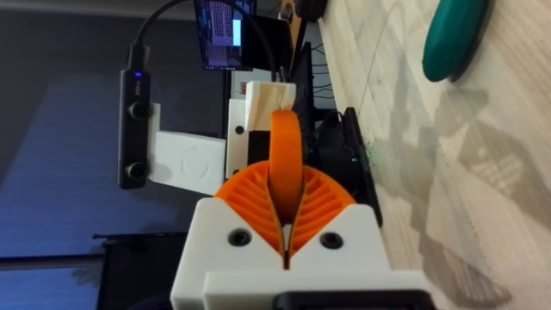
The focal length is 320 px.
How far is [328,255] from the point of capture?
10.6 centimetres

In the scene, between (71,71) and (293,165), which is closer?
(293,165)

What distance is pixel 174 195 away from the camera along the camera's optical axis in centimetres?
181.8

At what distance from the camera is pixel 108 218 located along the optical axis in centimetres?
171.7

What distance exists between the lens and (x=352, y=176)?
43.8 centimetres

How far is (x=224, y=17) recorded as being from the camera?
1.486 meters

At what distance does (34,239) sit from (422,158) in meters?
1.983

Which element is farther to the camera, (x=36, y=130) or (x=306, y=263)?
(x=36, y=130)

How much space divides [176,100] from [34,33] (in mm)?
1100

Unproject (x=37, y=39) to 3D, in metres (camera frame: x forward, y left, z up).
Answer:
(2.126, 1.635, 0.755)

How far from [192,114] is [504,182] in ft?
6.434

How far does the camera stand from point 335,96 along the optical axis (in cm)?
59.0

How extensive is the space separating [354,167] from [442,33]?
0.763 feet

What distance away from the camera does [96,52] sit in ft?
7.040

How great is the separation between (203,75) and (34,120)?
1044mm

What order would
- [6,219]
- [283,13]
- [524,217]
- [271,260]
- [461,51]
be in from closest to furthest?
[271,260], [524,217], [461,51], [283,13], [6,219]

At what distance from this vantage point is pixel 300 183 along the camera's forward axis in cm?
14.8

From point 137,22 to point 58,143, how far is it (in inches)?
40.49

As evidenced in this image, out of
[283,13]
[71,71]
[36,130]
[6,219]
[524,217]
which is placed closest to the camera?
[524,217]

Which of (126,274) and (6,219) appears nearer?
(126,274)

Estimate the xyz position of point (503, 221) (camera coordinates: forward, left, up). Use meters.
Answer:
(0.223, -0.159, -0.051)

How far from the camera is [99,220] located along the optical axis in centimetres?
170.7

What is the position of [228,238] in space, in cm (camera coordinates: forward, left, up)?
(11.1, 1.8, -3.1)
